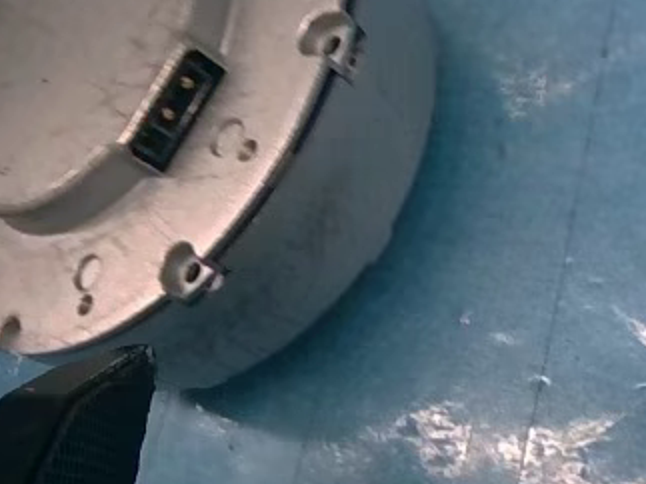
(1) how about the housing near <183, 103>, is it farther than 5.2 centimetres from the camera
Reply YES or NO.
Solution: YES
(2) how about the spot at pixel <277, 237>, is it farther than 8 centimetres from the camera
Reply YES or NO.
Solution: YES
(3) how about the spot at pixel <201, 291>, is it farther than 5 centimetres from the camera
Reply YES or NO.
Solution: YES
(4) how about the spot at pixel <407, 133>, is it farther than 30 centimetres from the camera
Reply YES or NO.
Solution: NO
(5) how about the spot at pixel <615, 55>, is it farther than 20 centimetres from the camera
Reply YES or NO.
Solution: NO
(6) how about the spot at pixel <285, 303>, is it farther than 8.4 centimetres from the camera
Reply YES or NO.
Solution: YES
